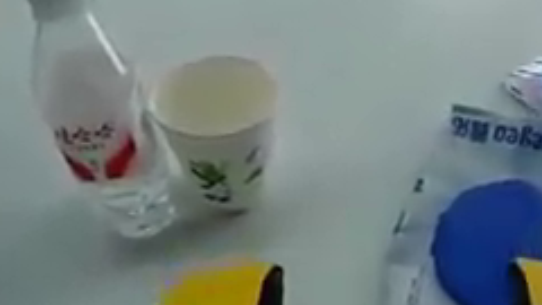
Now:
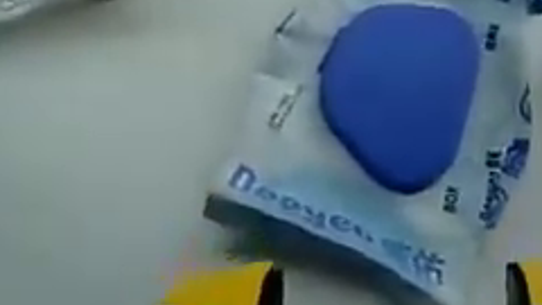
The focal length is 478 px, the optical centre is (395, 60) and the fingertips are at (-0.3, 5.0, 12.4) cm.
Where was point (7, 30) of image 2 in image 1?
[146, 246]
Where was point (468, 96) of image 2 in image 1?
out of view
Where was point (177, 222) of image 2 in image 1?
out of view
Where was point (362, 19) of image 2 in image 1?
[456, 204]
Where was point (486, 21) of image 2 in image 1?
out of view
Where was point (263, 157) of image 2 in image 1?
out of view
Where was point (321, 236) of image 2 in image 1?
out of view
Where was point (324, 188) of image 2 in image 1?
out of view
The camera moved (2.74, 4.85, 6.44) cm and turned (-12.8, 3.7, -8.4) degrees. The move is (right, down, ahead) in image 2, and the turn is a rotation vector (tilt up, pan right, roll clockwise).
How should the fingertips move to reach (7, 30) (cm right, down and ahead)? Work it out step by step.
In image 1: (146, 246)
Lens distortion: too large to triangulate
Depth ≈ 18.8 cm
Right of the camera ≈ -20.3 cm
Down from the camera ≈ -1.5 cm
Offset = (right, down, depth) - fingertips = (-20.3, -1.5, 18.8) - (-0.3, 5.0, 12.4) = (-20.0, -6.5, 6.4) cm
Would closing now pinch that exact spot? no
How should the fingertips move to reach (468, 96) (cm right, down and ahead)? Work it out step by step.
In image 1: out of view, so can't triangulate
Depth ≈ 23.4 cm
Right of the camera = (x - centre x) · depth / focal length = (468 - 395) · 23.4 / 478 = 3.6 cm
Down from the camera = (y - centre y) · depth / focal length = (96 - 60) · 23.4 / 478 = 1.8 cm
Offset = (right, down, depth) - fingertips = (3.6, 1.8, 23.4) - (-0.3, 5.0, 12.4) = (3.9, -3.2, 11.0) cm
Would closing now pinch that exact spot? no
